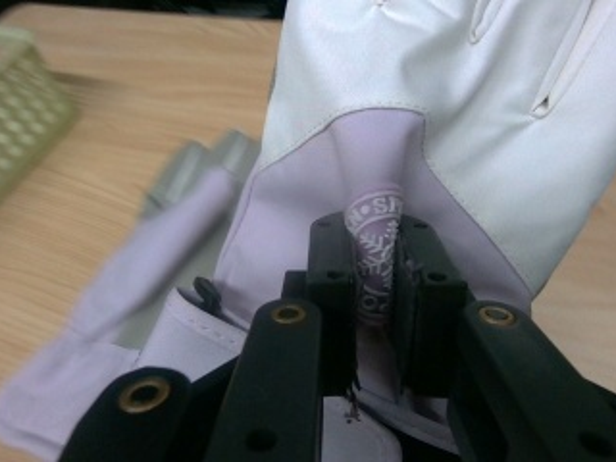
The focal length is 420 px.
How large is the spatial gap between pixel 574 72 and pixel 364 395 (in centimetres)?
8.9

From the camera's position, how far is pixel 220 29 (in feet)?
1.574

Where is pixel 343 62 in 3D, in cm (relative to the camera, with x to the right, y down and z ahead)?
(0.8, -3.7, 9.1)

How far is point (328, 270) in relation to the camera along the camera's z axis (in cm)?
7.7

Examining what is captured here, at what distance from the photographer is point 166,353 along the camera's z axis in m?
0.159

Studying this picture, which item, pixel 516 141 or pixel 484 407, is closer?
pixel 484 407

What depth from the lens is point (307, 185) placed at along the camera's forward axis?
4.50 inches

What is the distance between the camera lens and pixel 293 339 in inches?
2.47

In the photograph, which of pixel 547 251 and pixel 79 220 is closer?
pixel 547 251

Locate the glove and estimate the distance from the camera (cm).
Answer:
[497, 145], 9.7 cm

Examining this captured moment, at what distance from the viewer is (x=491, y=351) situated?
0.196 ft

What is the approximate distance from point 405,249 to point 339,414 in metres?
0.041

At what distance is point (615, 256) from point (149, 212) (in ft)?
1.096

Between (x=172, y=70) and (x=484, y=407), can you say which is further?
(x=172, y=70)

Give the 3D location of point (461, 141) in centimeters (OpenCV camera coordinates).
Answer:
(3.6, -2.1, 9.6)

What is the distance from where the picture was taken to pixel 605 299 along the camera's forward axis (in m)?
0.239

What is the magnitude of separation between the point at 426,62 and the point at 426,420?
0.078m

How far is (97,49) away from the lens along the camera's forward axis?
500mm
